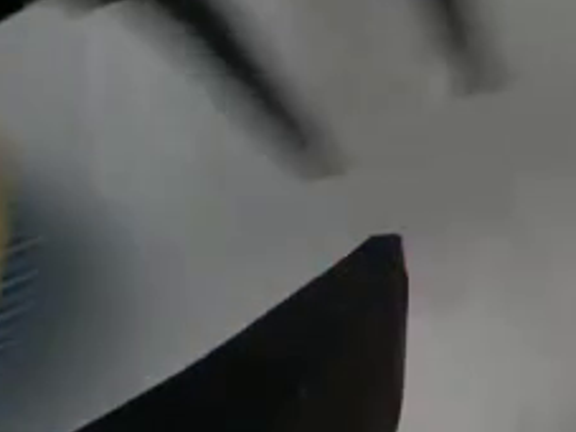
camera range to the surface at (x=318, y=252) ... 26.8 cm
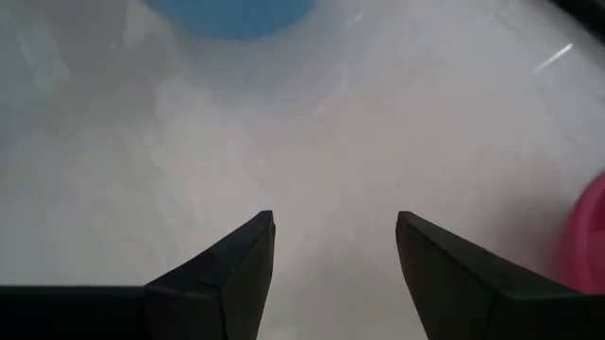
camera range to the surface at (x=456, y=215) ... 19.3 cm
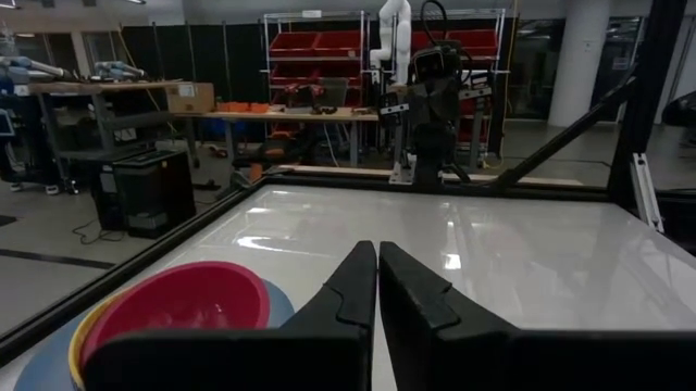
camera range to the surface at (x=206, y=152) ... 409.4 cm
